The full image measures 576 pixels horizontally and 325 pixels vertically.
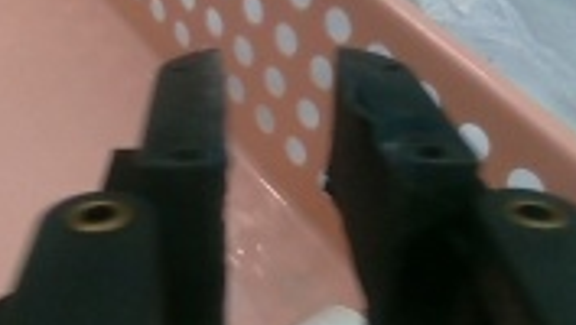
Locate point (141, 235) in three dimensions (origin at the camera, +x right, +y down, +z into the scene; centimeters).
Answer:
(-1.6, 0.8, 7.5)

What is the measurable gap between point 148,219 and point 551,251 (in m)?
0.042

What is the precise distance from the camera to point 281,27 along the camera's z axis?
193mm

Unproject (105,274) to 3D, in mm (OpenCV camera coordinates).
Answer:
(-18, 11, 69)

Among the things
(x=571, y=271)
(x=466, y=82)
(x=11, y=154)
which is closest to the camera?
(x=571, y=271)

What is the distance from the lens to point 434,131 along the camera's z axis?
0.090 meters

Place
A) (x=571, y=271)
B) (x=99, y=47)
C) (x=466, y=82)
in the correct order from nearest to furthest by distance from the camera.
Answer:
1. (x=571, y=271)
2. (x=466, y=82)
3. (x=99, y=47)

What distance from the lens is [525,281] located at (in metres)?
0.067

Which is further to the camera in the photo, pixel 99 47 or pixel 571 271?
pixel 99 47

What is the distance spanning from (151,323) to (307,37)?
0.134 meters

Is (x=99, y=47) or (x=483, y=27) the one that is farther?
(x=483, y=27)

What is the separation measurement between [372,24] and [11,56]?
13.9 centimetres

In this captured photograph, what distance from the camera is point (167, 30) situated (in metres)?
0.240

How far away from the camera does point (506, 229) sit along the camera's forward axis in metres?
0.075

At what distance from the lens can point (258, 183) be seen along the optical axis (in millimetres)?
225

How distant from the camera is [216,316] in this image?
0.089m

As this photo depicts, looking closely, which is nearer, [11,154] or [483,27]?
[11,154]

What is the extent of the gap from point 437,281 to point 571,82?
227 millimetres

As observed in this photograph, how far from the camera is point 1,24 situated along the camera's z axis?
252 millimetres

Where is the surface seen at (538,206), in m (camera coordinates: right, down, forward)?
(0.028, 0.005, 0.080)

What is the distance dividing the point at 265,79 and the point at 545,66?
0.452ft

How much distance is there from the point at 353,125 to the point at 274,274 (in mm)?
115

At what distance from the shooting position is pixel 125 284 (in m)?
0.067
